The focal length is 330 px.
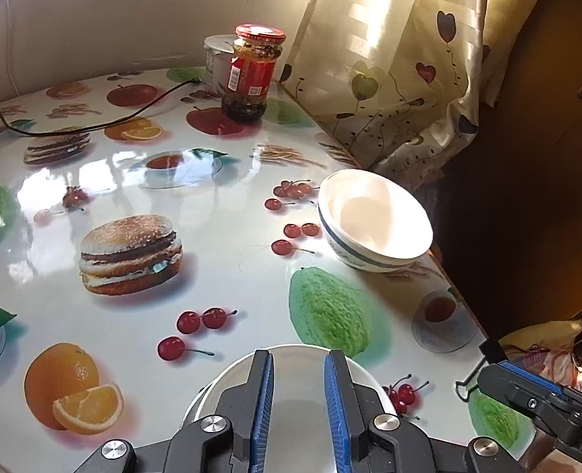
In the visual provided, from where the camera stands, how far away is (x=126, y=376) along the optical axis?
194 mm

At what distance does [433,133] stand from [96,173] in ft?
1.931

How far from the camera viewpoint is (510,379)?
14.3cm

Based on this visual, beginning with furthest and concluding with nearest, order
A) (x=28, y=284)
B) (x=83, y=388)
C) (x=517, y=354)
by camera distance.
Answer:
1. (x=517, y=354)
2. (x=28, y=284)
3. (x=83, y=388)

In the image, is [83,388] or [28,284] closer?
[83,388]

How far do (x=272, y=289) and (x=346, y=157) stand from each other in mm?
251

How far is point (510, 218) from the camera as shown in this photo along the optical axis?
827 millimetres

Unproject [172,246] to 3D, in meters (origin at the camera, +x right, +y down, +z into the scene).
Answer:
(-0.106, 0.007, 0.278)

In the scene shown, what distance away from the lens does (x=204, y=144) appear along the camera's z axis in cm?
38.8

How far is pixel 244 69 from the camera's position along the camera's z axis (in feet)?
1.277

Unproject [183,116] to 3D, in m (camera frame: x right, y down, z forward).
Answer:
(-0.150, -0.171, 0.422)

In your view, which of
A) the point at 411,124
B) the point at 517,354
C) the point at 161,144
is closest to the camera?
the point at 161,144

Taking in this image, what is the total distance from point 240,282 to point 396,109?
0.496 meters

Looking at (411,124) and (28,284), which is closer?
(28,284)

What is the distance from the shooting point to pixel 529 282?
0.801 meters

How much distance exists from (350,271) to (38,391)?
0.962 ft

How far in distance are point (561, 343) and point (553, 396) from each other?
928mm

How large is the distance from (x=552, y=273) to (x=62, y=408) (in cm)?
109.6

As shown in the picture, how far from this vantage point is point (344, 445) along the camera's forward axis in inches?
2.61

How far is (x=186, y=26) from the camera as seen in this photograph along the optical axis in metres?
0.504

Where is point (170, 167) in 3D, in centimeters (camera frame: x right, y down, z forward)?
(-13.4, -8.0, 34.5)

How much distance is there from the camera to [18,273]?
0.698 feet

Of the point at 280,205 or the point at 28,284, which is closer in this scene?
the point at 28,284
